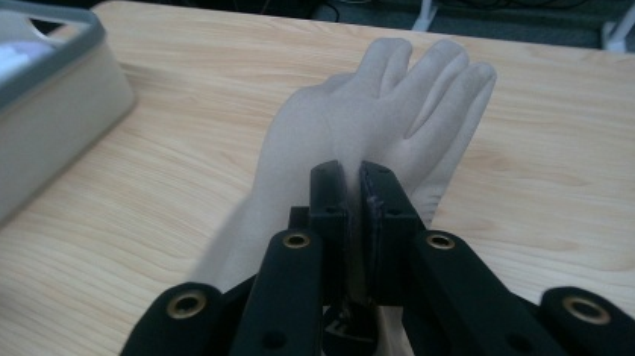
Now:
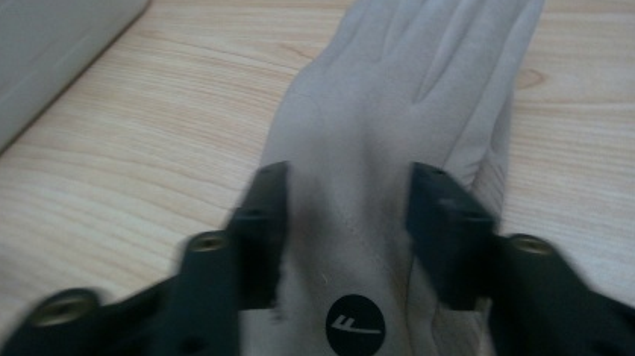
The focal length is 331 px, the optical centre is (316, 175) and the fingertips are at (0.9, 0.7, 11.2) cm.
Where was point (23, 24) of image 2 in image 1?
[43, 132]
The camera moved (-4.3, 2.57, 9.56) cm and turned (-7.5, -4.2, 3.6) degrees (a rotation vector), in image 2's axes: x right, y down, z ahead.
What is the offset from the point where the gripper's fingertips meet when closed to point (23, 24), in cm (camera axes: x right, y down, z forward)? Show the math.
Same point in image 1: (43, 132)
Lens distortion: small
Without the rotation = (43, 132) rotated by (7.5, 4.2, -3.6) degrees = (73, 107)
Shift in y = 107 - 24 = 83 px
Pixels from centre = 107 - 175 = -68 px
Depth = (focal length × move down - pixels from centre × move ahead) / shift = (331 × 2.57 - (-68) × 9.56) / 83 = (850.67 - (-650.08)) / 83 = 1500.75 / 83 = 18.1 cm
Right of the camera ≈ -16.2 cm
Down from the camera ≈ -8.3 cm
From the fingertips = (right, down, depth) - fingertips = (-16.2, -8.3, 18.1) - (0.9, 0.7, 11.2) = (-17.1, -9.0, 6.9) cm
Between the fingers? no
